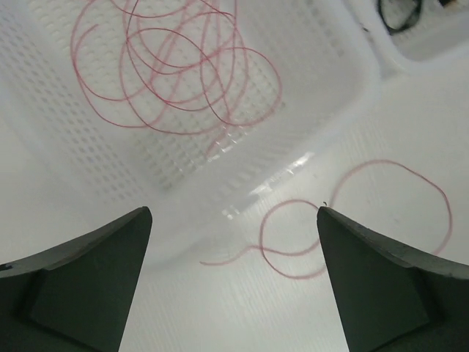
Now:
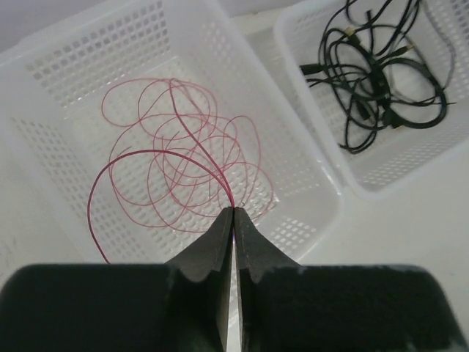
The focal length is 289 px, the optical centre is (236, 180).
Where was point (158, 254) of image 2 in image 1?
[137, 162]
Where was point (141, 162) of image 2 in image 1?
[110, 46]
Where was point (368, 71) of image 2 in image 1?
out of view
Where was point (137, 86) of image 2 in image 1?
out of view
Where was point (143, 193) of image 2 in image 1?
[116, 86]
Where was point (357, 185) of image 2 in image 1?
[396, 51]
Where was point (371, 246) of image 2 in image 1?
[406, 160]
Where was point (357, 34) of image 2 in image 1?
out of view
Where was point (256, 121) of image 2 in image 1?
out of view
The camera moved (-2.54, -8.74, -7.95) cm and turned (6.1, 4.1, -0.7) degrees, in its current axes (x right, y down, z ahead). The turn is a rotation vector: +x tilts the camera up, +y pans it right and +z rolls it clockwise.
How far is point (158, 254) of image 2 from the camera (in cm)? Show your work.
In image 1: (137, 162)
Lens distortion: small
Corrected for the turn = (137, 162) rotated by (-6.1, -4.1, 0.7) degrees = (113, 191)
Shift in y = 191 - 254 = -63 px
Pixels from centre = 191 - 180 = 11 px
Depth = (focal length × move down - pixels from centre × move ahead) / shift = (289 × (-8.74) - 11 × (-7.95)) / (-63) = (-2525.86 - (-87.45)) / (-63) = -2438.41 / (-63) = 38.7 cm
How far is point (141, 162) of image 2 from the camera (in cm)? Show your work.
In image 1: (110, 46)
Lens distortion: small
Corrected for the turn = (110, 46) rotated by (-6.1, -4.1, 0.7) degrees = (92, 76)
Shift in y = 76 - 162 = -86 px
Pixels from centre = 76 - 180 = -104 px
Depth = (focal length × move down - pixels from centre × move ahead) / shift = (289 × (-8.74) - (-104) × (-7.95)) / (-86) = (-2525.86 - 826.8) / (-86) = -3352.66 / (-86) = 39.0 cm
